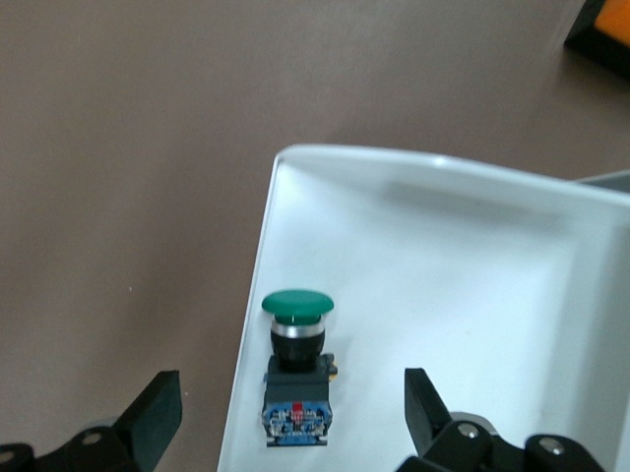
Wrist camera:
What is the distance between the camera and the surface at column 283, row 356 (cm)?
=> 19.5 cm.
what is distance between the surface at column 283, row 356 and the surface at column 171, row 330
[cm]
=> 14.7 cm.
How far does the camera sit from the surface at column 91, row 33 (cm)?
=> 28.6 cm.
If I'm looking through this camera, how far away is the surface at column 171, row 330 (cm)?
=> 30.2 cm.
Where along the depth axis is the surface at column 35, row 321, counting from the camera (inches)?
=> 11.7 in.
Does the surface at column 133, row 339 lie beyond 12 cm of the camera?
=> Yes.
